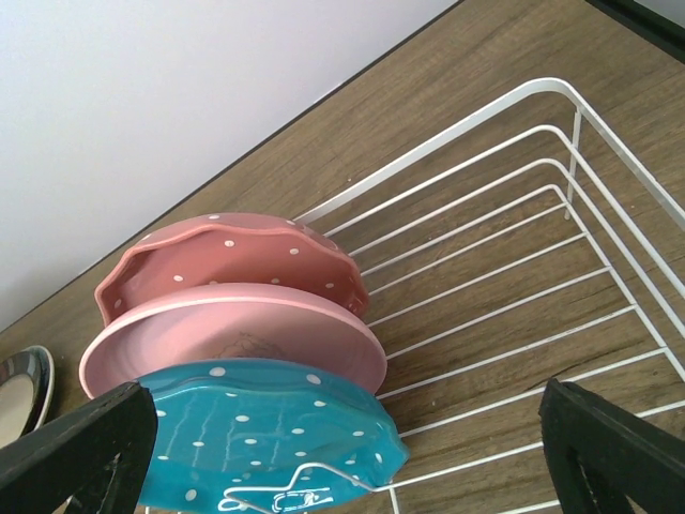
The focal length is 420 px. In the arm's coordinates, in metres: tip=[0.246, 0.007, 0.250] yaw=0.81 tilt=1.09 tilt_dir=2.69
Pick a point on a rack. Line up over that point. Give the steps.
Rack: at (636, 267)
Spot straight below the gripper: (530, 483)
Offset right in the image ≈ 0.095 m
Offset up in the image ≈ 0.118 m
Image right, in the arm's axes = (cos(yaw), sin(yaw)) = (cos(0.81), sin(0.81)) = (0.689, 0.724)
Image up, in the arm's axes = (-sin(yaw), cos(yaw)) = (-0.724, 0.689)
Move = offset right × image right + offset up × image up = 0.095 × (0.689, 0.724) + 0.118 × (-0.724, 0.689) = (-0.020, 0.150) m
New position = tip + move = (0.246, 0.007) + (-0.020, 0.150) = (0.226, 0.157) m
Distance to move = √((-0.020)² + 0.150²) = 0.151 m
Lined up to begin with (within 0.02 m)? 0.151 ≥ 0.02, so no
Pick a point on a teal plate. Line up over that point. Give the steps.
Teal plate: at (243, 420)
Spot straight below the gripper: (530, 483)
Offset right in the image ≈ -0.115 m
Offset up in the image ≈ 0.024 m
Image right, in the arm's axes = (cos(yaw), sin(yaw)) = (cos(0.81), sin(0.81)) = (0.689, 0.724)
Image up, in the arm's axes = (-sin(yaw), cos(yaw)) = (-0.724, 0.689)
Move = offset right × image right + offset up × image up = -0.115 × (0.689, 0.724) + 0.024 × (-0.724, 0.689) = (-0.097, -0.067) m
New position = tip + move = (0.246, 0.007) + (-0.097, -0.067) = (0.149, -0.060) m
Distance to move = √((-0.097)² + (-0.067)²) = 0.118 m
Lined up to begin with (within 0.02 m)? 0.118 ≥ 0.02, so no
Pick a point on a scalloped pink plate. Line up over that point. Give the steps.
Scalloped pink plate: at (231, 246)
Spot straight below the gripper: (530, 483)
Offset right in the image ≈ -0.122 m
Offset up in the image ≈ 0.124 m
Image right, in the arm's axes = (cos(yaw), sin(yaw)) = (cos(0.81), sin(0.81)) = (0.689, 0.724)
Image up, in the arm's axes = (-sin(yaw), cos(yaw)) = (-0.724, 0.689)
Move = offset right × image right + offset up × image up = -0.122 × (0.689, 0.724) + 0.124 × (-0.724, 0.689) = (-0.174, -0.003) m
New position = tip + move = (0.246, 0.007) + (-0.174, -0.003) = (0.072, 0.004) m
Distance to move = √((-0.174)² + (-0.003)²) = 0.174 m
Lined up to begin with (within 0.02 m)? 0.174 ≥ 0.02, so no
